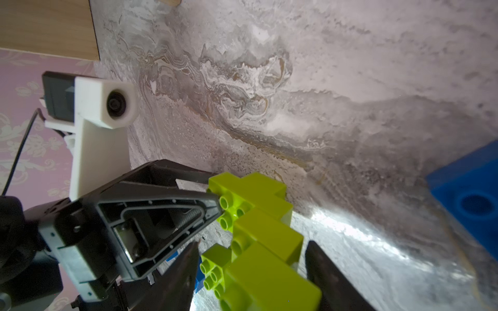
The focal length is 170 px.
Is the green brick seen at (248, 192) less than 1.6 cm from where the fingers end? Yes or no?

no

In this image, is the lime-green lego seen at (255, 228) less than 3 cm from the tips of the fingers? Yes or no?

yes

